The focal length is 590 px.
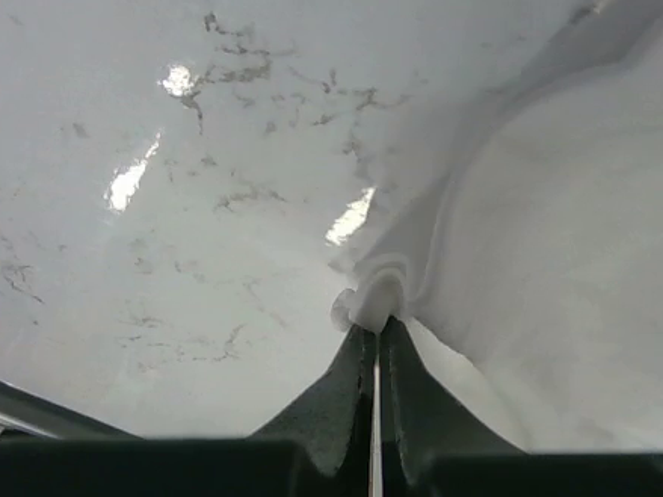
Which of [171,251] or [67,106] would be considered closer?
[67,106]

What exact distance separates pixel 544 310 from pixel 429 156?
0.055 m

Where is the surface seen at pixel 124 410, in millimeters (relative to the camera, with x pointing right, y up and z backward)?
(-86, -68, -255)

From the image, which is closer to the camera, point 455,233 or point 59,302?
point 455,233

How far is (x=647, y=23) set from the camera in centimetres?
9.0

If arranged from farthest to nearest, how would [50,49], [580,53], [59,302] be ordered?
[59,302]
[50,49]
[580,53]

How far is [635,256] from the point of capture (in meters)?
0.125

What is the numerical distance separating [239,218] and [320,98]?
43 millimetres

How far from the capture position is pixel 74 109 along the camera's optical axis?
0.436 ft

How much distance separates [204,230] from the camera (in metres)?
0.154

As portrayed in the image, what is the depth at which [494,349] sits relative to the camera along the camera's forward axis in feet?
0.539

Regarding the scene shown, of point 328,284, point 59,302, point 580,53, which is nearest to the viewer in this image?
point 580,53

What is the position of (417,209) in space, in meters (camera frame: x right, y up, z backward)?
(0.019, 0.009, -0.131)

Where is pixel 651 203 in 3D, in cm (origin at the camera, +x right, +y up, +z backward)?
(6.4, 0.9, -11.4)

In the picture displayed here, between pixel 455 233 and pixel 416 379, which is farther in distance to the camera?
pixel 455 233

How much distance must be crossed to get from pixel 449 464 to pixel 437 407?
0.058 meters

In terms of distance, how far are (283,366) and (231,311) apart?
30 millimetres

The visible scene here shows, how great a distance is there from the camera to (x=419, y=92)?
0.359ft

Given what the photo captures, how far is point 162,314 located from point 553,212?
12.3 cm

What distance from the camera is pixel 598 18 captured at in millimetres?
92

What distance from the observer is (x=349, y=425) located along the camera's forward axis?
0.083m

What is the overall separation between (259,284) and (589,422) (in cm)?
11.1

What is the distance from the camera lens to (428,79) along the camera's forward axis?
0.107 metres
